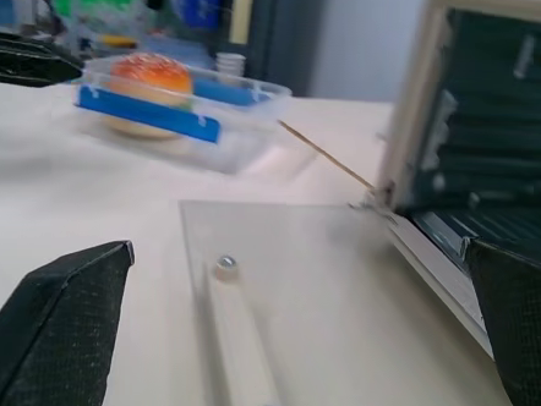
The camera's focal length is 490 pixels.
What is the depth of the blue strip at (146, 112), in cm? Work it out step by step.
True size ≈ 13.4 cm
Edges: (80, 94), (219, 132)
Size in pixels = sqrt((219 - 80)^2 + (132 - 94)^2) = 144 px
Distance = focal length * true size / size in pixels = 490 * 13.4 / 144 = 45.6 cm
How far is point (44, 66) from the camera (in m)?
0.342
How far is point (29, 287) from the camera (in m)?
0.071
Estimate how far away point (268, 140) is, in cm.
55.6
